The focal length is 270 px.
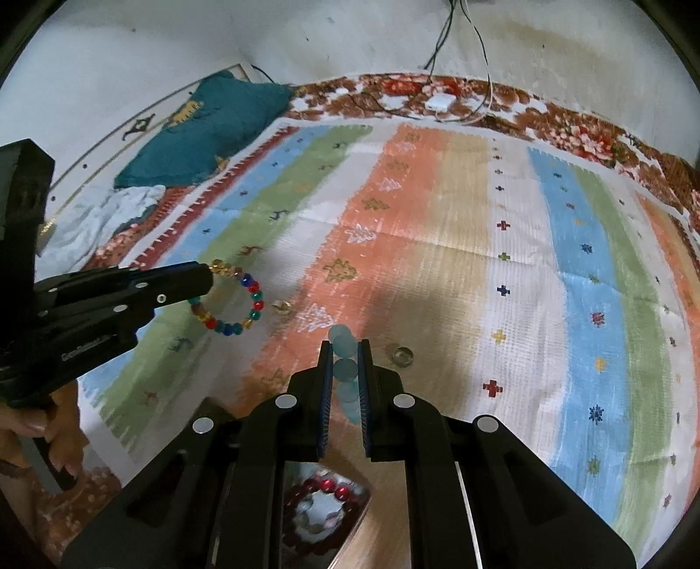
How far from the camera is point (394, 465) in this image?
0.185m

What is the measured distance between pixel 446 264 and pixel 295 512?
0.305m

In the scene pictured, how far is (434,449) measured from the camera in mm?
54

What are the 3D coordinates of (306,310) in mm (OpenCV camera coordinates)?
(-47, 25, 294)

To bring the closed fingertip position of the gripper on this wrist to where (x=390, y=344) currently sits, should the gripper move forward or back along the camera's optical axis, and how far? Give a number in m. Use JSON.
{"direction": "forward", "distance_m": 0.127}

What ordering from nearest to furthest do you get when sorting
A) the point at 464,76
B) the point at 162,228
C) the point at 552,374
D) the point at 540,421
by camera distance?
the point at 540,421, the point at 552,374, the point at 162,228, the point at 464,76

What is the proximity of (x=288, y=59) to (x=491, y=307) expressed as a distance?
47.53 inches

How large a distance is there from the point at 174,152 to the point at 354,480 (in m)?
0.814

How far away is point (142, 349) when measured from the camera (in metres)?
0.280

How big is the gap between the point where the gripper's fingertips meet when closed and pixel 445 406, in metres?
0.134

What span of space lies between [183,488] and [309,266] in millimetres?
305

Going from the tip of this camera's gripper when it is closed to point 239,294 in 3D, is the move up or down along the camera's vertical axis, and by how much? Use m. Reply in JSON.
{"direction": "up", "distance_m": 0.027}

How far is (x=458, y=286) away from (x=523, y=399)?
0.144 meters

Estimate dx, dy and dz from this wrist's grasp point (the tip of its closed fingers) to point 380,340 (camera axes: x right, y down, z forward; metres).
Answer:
(0.030, 0.016, 0.131)

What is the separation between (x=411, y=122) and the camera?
582mm

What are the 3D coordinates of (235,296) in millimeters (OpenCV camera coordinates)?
(-143, 12, 319)

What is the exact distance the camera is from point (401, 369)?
238 millimetres

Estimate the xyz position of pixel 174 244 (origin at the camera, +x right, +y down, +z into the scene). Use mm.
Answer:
(-324, -80, 421)

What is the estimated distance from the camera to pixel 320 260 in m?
0.338

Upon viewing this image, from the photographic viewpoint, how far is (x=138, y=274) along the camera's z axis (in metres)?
0.129

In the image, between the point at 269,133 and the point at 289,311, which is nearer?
the point at 289,311

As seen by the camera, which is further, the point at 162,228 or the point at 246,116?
the point at 246,116

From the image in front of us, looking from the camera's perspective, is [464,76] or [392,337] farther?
[464,76]

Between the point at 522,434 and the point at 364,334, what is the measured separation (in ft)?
0.605

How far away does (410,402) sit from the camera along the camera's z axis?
0.247ft

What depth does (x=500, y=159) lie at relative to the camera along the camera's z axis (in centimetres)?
44.2

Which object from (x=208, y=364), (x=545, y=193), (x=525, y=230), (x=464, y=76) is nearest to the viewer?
(x=208, y=364)
